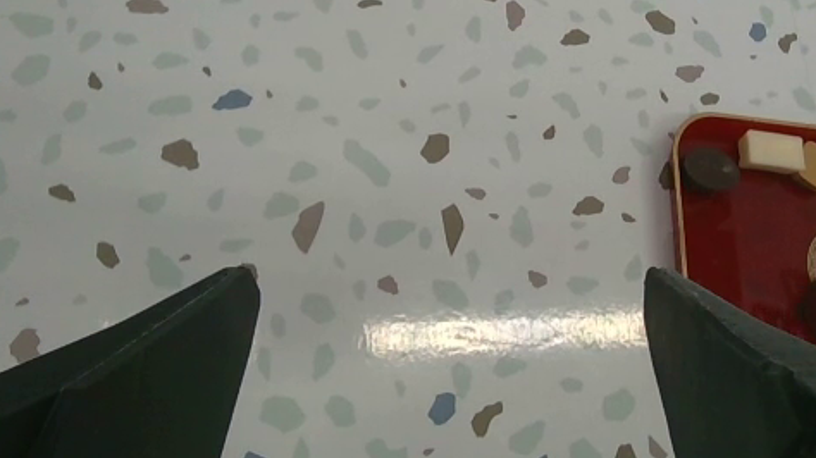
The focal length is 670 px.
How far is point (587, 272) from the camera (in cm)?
36.4
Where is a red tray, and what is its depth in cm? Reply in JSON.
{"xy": [754, 243], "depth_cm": 39.0}
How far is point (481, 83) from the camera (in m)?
0.388
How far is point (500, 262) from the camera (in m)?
0.355
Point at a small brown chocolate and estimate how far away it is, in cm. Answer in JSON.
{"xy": [708, 169], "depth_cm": 38.2}
